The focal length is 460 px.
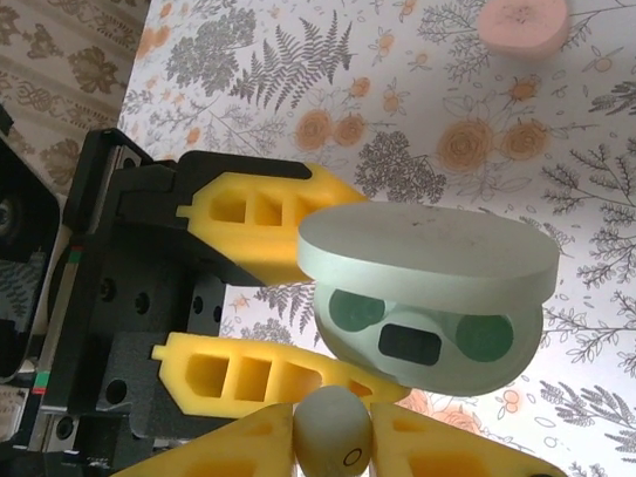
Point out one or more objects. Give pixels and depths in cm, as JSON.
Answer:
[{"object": "earbud", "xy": [332, 436], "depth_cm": 7.9}, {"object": "dark plate", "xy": [414, 342], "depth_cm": 11.4}]

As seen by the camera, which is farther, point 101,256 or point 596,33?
point 596,33

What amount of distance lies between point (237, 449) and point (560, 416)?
259 mm

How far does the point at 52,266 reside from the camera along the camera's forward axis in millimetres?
127

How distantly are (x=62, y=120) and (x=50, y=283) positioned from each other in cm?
63.2

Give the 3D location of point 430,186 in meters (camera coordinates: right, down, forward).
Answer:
(0.085, -0.039, 0.345)

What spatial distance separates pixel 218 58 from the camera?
53.5cm

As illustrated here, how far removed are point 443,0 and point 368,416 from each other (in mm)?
377

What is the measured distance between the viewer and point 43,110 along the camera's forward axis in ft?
2.094

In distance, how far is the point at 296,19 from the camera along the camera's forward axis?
1.539 ft

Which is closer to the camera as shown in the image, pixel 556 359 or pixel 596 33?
pixel 556 359

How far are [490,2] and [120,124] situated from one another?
508 mm

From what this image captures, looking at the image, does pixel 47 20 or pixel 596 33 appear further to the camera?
pixel 47 20

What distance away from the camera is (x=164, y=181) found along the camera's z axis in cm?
13.3

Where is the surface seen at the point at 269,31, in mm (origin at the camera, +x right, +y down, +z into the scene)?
(-51, -220, 491)

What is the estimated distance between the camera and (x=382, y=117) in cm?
38.3

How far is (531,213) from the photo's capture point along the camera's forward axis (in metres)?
0.298

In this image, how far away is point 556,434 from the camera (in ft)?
0.862
